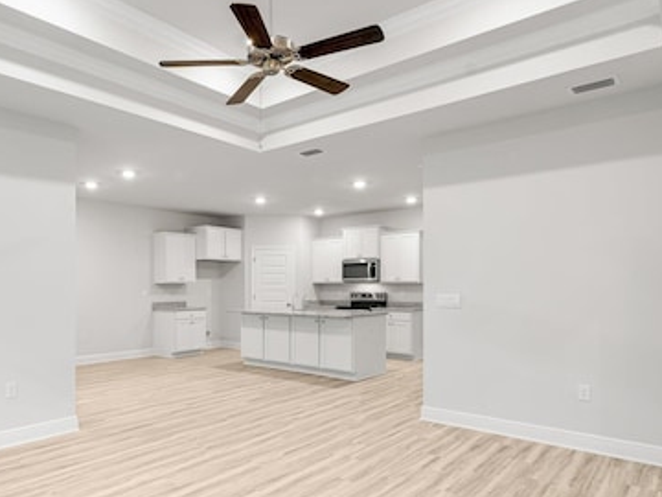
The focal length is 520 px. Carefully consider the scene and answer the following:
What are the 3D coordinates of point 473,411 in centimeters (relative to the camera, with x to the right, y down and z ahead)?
(122, 145, 495)

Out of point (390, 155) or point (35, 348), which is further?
point (390, 155)

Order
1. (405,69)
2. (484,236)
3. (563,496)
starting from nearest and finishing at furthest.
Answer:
(563,496) → (405,69) → (484,236)

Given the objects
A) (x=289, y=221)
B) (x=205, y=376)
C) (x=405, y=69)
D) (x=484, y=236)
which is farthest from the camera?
(x=289, y=221)

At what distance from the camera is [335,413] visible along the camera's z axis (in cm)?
526

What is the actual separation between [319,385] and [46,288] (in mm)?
3647

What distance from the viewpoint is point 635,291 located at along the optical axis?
14.2 feet

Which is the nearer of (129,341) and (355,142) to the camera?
(355,142)

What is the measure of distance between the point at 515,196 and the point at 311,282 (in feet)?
21.0

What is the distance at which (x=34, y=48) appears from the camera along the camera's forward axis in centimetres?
322

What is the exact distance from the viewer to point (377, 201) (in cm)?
927

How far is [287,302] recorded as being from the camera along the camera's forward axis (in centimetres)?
1033

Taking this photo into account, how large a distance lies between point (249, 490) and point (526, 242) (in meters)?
3.06

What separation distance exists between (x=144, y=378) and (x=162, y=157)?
3132 millimetres

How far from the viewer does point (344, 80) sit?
4.34 m

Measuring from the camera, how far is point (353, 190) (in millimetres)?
8028

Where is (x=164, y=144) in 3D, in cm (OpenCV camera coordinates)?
(-166, -103, 498)

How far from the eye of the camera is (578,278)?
14.9 feet

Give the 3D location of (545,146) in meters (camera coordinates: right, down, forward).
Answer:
(1.72, -0.84, 4.70)

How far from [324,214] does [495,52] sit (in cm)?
700

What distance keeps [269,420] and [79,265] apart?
4.76 meters

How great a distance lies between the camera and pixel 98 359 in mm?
8091

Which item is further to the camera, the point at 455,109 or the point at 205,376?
the point at 205,376
